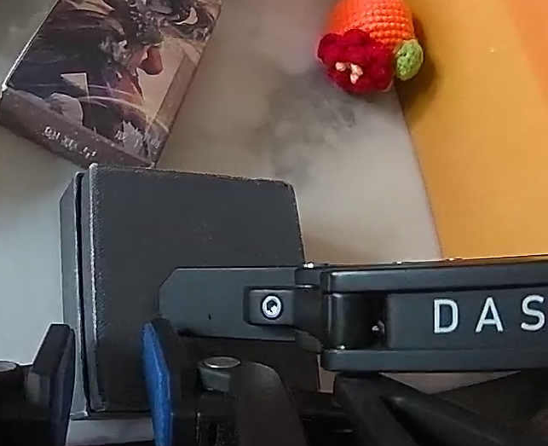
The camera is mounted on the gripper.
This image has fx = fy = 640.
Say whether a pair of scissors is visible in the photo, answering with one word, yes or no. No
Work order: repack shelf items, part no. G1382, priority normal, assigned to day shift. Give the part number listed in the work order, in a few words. G1382
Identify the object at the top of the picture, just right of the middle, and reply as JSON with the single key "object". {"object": "orange crocheted item with a red flower"}
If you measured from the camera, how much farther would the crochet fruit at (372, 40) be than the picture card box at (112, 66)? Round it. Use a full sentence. From the viewpoint, the crochet fruit at (372, 40) is farther than the picture card box at (112, 66) by approximately 0.07 metres.
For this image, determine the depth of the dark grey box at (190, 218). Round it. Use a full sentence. The dark grey box at (190, 218) sits 0.18 metres from the camera.
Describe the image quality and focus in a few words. Slightly soft, but mostly clear
